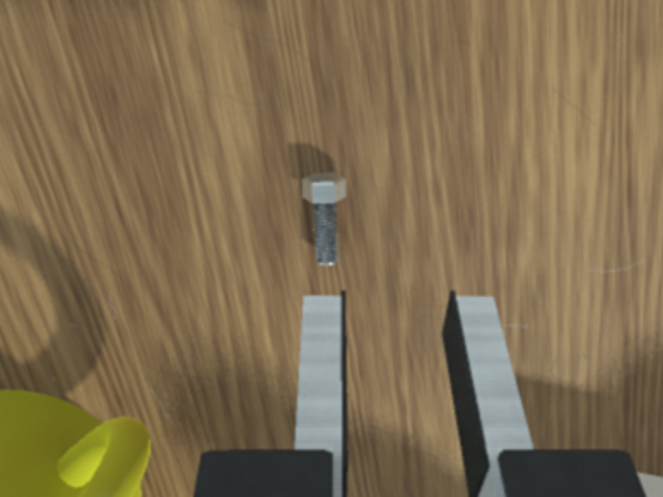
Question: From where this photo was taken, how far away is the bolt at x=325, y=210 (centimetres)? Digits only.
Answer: 14.5

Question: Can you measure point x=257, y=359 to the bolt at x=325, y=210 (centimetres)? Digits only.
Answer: 5.3

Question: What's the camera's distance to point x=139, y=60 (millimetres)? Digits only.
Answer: 139

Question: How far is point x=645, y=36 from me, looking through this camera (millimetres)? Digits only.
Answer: 134

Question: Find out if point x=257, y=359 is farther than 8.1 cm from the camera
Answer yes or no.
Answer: yes

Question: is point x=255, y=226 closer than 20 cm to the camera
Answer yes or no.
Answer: yes

